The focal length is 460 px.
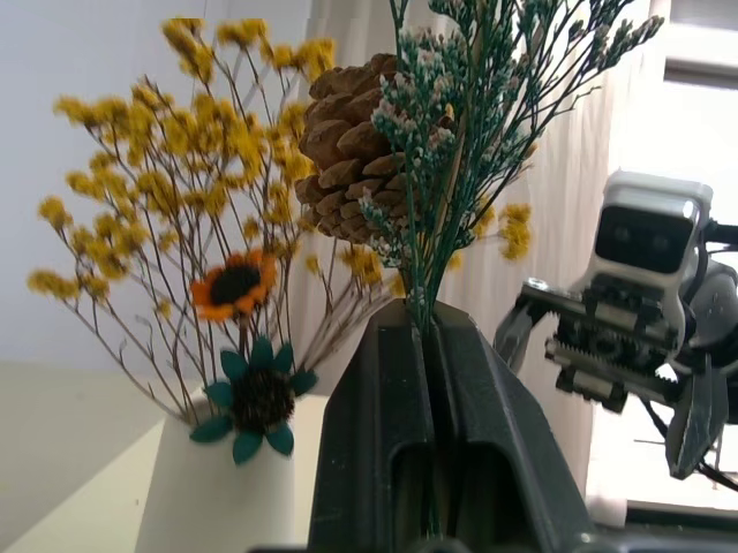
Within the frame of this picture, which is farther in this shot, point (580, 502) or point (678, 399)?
point (678, 399)

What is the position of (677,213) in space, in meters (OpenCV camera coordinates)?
(0.133, -0.028, 0.192)

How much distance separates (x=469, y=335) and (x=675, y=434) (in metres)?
0.148

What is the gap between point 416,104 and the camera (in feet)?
0.274

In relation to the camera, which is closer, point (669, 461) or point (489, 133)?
point (489, 133)

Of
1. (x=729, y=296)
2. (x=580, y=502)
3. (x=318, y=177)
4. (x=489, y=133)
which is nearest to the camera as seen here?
(x=580, y=502)

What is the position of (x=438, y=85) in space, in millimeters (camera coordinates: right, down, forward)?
(13, -35, 81)

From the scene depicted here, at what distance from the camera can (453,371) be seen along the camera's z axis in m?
0.068

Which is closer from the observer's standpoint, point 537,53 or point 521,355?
point 537,53

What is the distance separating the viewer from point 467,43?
0.078 meters

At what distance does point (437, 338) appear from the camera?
7.5cm

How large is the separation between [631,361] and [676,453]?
0.063 metres

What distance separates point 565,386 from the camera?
0.233m

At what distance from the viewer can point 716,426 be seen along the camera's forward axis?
16.1cm

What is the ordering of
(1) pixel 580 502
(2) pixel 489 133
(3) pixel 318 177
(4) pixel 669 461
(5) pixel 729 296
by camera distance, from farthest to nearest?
(5) pixel 729 296 → (4) pixel 669 461 → (3) pixel 318 177 → (2) pixel 489 133 → (1) pixel 580 502

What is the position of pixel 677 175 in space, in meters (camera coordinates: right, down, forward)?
(0.140, -0.047, 0.203)

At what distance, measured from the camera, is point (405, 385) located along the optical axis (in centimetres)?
6.6

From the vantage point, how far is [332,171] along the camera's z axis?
0.111 m

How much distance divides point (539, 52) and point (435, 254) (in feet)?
0.143

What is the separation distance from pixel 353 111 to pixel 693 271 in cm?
19.8

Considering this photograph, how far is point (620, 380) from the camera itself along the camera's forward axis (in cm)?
21.8

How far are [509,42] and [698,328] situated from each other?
0.211 m

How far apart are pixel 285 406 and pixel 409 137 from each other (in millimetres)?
138
